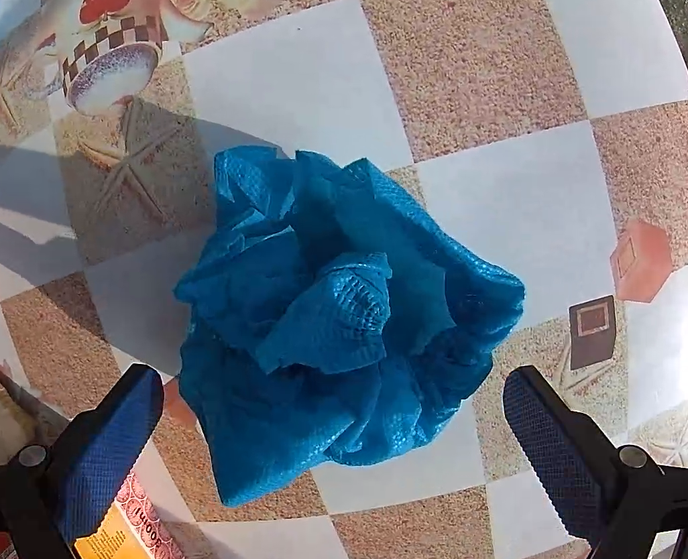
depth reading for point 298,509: 160 mm
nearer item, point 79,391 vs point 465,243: point 465,243
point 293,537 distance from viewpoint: 164 mm
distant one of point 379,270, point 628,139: point 628,139
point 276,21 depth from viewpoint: 122 mm
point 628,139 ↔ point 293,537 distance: 216 mm
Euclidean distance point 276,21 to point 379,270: 98 mm
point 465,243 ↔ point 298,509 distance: 130 mm
